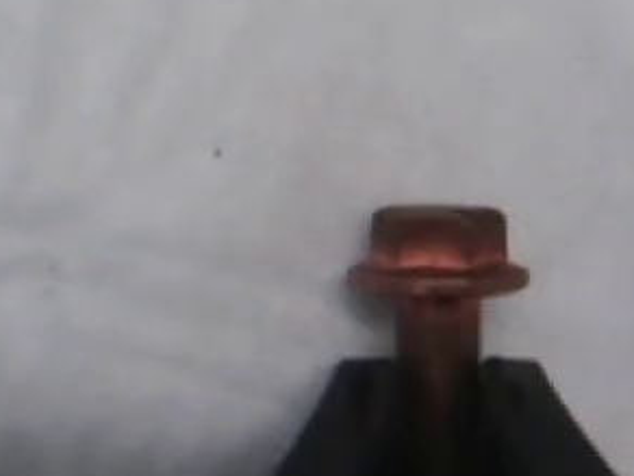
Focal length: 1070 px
<question>The copper bolt at pixel (437, 248) to the spot at pixel (368, 461), how far? A rough figure will do. Write numbers in words.</question>
<answer>twenty-seven millimetres</answer>
<question>Please tell me the depth of the copper bolt at pixel (437, 248) as seen from the camera. A rough figure will do. Write numbers in words.</question>
<answer>one hundred fourteen millimetres</answer>
<question>depth of the spot at pixel (40, 435)
A rough figure will do. Write numbers in words.</question>
<answer>one hundred nine millimetres</answer>
<question>i need the depth for the spot at pixel (368, 461)
A rough figure will do. Write numbers in words.</question>
<answer>ninety-five millimetres</answer>
